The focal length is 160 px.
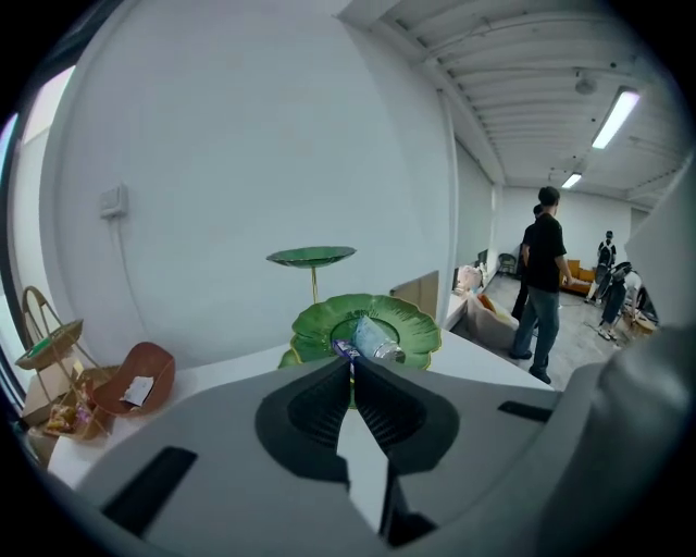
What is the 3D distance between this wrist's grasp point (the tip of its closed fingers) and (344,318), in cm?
17.4

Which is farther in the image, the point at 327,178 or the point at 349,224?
the point at 349,224

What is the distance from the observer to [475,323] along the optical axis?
1729 mm

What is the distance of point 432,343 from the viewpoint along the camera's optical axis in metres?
0.18

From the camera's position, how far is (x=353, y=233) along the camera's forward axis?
693mm

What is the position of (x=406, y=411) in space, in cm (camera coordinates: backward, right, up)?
(-6.2, 2.6, -6.4)

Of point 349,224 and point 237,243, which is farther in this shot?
point 349,224

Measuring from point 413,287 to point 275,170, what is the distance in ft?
3.25

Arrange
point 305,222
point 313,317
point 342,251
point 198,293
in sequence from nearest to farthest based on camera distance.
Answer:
point 313,317 → point 342,251 → point 198,293 → point 305,222

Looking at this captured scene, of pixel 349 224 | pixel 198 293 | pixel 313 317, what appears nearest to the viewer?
pixel 313 317

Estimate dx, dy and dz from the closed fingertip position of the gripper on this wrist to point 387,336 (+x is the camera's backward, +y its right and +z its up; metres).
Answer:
(-0.064, 0.033, -0.014)

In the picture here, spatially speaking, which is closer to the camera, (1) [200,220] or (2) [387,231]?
(1) [200,220]

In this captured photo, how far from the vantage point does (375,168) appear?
0.69 m

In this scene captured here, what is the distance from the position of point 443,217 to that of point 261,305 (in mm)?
1365

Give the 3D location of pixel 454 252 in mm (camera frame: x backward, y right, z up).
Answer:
(-1366, 956, 215)

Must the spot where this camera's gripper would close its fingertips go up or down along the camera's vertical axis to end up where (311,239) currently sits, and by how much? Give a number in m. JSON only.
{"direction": "up", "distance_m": 0.186}

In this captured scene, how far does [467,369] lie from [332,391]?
39.4cm

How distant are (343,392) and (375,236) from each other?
740mm

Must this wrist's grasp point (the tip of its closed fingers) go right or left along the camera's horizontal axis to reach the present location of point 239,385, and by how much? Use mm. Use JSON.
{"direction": "left", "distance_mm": 61}

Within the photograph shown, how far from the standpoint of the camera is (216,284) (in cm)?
41.9

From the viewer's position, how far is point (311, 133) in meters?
0.48

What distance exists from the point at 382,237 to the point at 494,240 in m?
4.53

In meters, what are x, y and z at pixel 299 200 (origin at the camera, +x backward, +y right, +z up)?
(-0.522, -0.175, 0.259)

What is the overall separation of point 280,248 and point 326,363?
19.71 inches

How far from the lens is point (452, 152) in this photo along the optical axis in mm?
1123

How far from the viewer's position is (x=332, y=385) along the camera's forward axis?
8.5cm

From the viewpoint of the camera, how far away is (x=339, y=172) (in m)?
0.59
